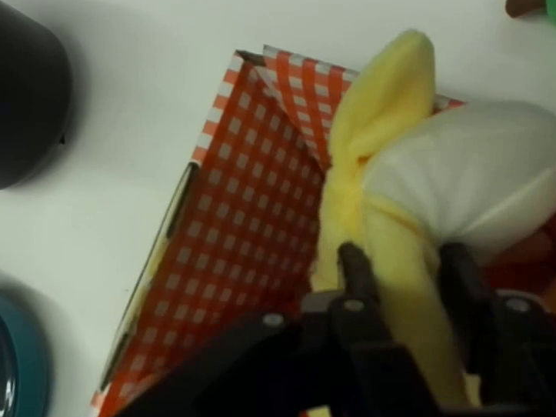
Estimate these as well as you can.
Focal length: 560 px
Measured from the camera, the spot at pixel (455, 61) is 287 millimetres away.
Checking the box near (236, 210) against the banana plush toy near (398, 232), the farther from the camera turns out to be the box.
Seen from the camera, the spot at pixel (168, 135) lies at a depth of 336 millimetres.
Of the spot at pixel (84, 348) and the spot at pixel (529, 321), the camera is closer to the spot at pixel (529, 321).
Looking at the spot at pixel (118, 289) and the spot at pixel (254, 58), the one further back is the spot at pixel (118, 289).
The camera sees the spot at pixel (35, 62) at a depth of 312 millimetres.
